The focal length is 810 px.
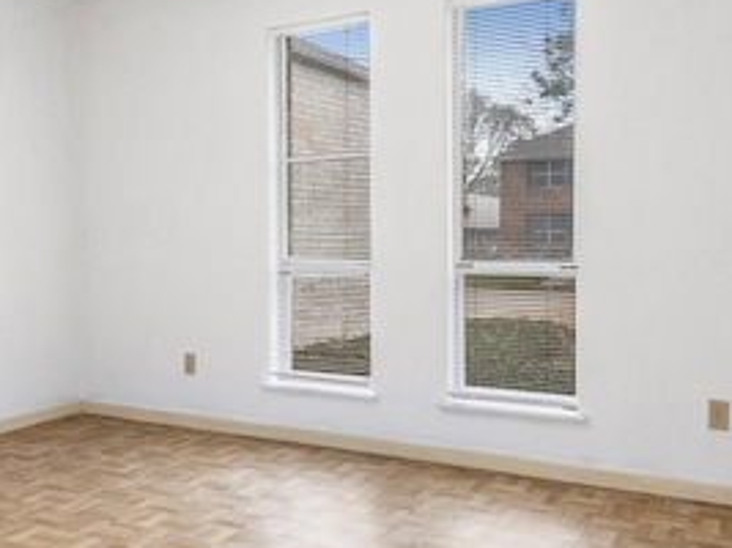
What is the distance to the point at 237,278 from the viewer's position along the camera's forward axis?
15.3 ft

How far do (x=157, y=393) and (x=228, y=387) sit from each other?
56cm

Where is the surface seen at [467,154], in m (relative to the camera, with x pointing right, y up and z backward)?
(0.50, 0.60, -4.04)

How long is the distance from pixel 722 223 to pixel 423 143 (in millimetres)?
1426

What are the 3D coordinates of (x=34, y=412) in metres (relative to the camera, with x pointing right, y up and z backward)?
(-2.03, -0.84, -4.92)

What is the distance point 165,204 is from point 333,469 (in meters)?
1.97

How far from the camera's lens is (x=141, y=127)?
4935mm

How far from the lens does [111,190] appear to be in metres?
5.08

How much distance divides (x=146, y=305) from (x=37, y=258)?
73cm

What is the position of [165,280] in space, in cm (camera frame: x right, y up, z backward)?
(-123, -4, -491)

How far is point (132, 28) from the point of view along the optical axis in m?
4.92

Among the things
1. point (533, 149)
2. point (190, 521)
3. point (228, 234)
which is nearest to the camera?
point (190, 521)

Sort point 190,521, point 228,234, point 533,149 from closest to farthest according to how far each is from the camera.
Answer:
point 190,521, point 533,149, point 228,234

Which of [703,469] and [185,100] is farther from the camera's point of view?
[185,100]

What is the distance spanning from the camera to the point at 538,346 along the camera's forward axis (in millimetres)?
3889

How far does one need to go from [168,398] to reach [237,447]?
0.79 meters

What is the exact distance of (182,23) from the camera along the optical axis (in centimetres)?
476

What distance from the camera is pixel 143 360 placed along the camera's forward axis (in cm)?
502

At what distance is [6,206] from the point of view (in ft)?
15.6

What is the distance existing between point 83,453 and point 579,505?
8.22 feet

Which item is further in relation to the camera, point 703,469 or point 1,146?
point 1,146

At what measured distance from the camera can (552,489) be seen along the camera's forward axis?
3.62m
